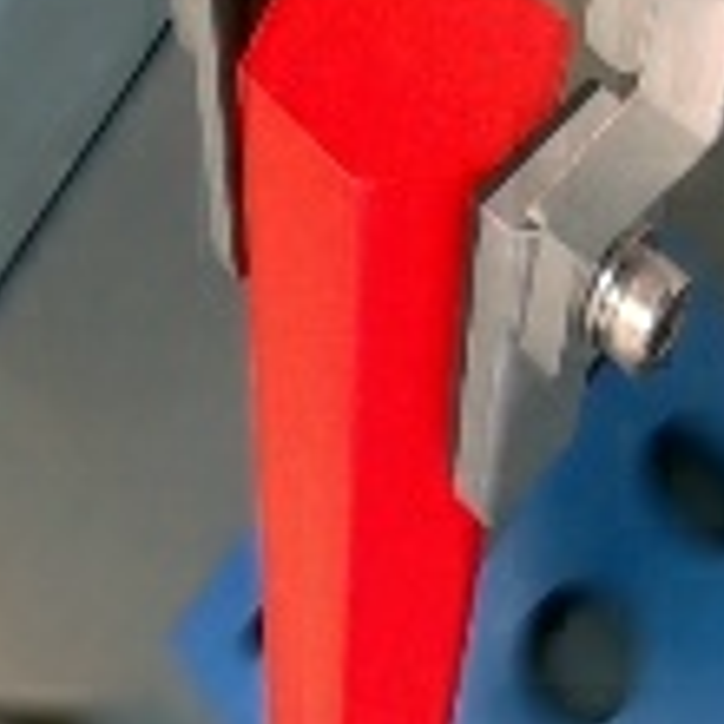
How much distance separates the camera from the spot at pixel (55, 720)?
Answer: 460 mm.
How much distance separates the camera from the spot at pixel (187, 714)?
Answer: 466 mm.
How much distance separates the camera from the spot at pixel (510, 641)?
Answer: 388 mm.
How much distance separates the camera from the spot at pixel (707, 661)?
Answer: 369 mm.
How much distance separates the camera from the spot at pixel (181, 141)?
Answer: 531 mm.
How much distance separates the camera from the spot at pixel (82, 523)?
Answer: 500 mm.
